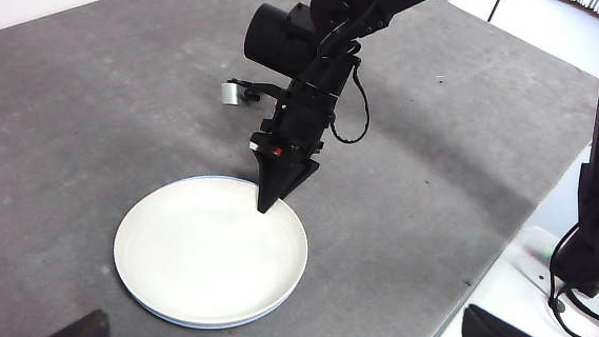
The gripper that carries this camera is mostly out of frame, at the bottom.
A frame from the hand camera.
[INFO] the white plate at (208, 262) L/R of the fingertips: Left
[INFO] the white plate at (208, 262) camera distance: 52 centimeters
